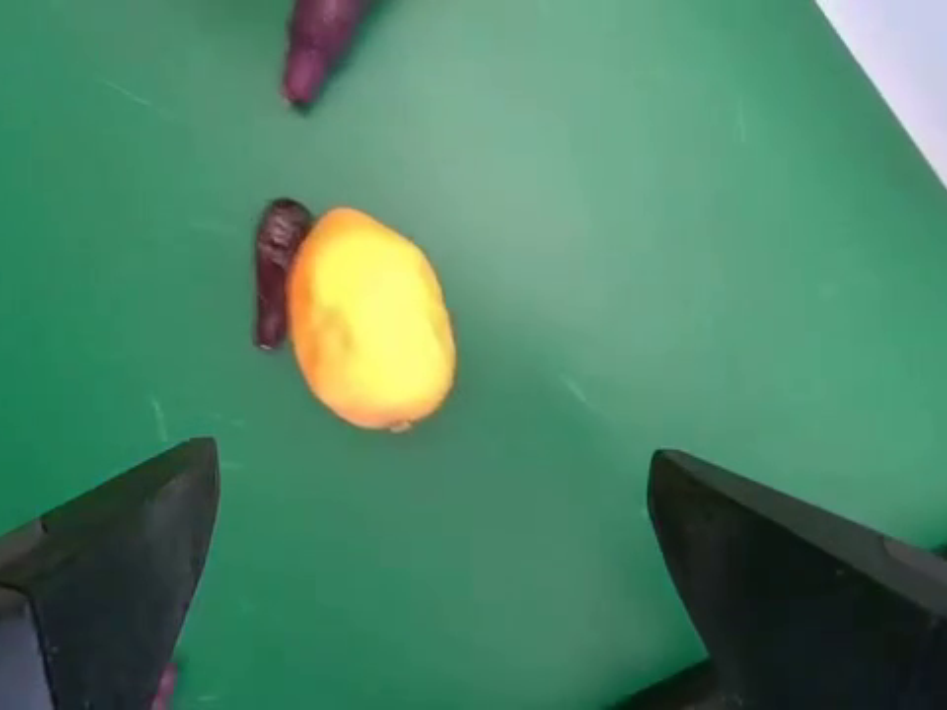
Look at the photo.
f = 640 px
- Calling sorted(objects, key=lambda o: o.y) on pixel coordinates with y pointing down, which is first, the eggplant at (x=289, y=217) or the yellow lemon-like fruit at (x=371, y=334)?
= the eggplant
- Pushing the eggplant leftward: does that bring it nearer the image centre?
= no
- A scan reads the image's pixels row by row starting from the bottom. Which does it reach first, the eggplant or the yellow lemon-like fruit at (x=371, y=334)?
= the yellow lemon-like fruit
